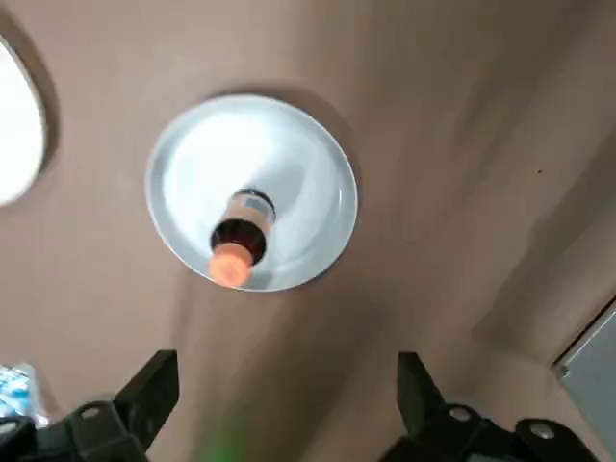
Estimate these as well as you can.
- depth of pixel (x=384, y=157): 32.8 cm.
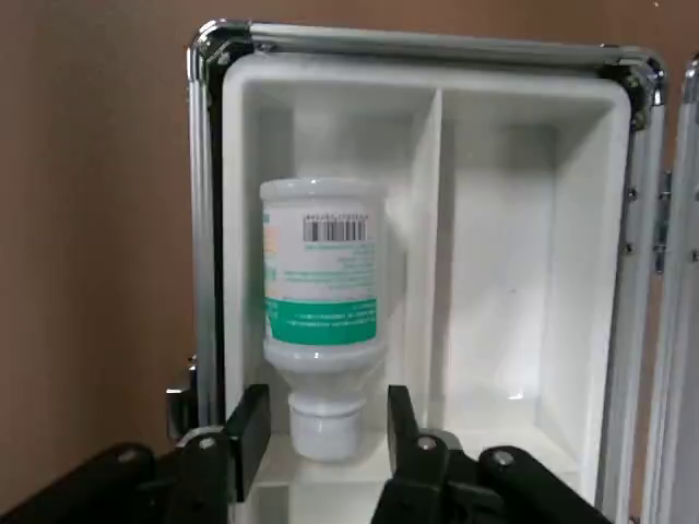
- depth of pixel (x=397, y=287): 18.1 cm.
